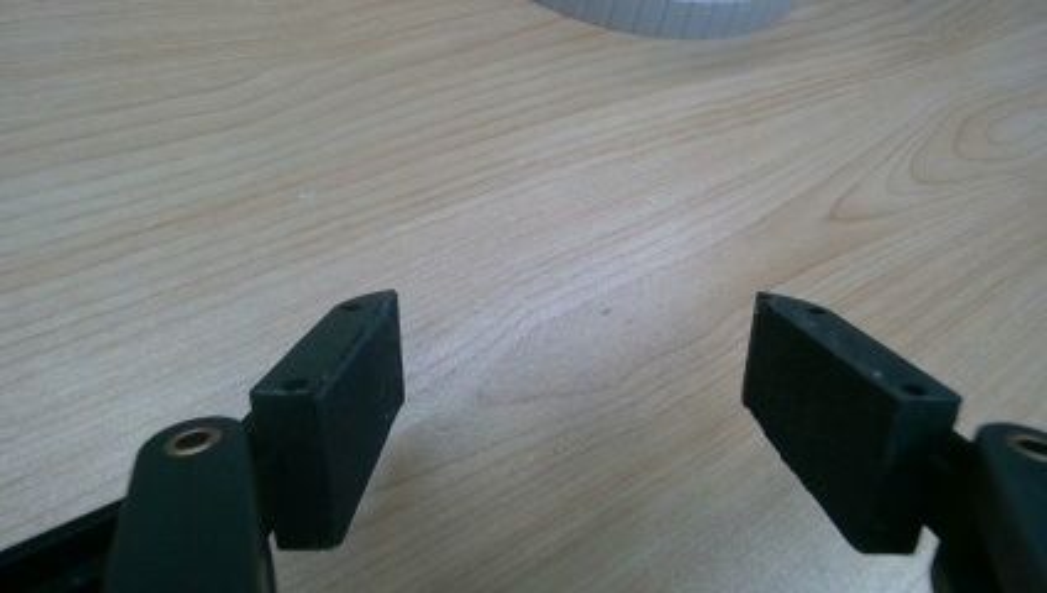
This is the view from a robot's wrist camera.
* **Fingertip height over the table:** 2.0 centimeters
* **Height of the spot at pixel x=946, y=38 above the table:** 0.0 centimeters
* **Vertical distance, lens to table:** 11.7 centimeters
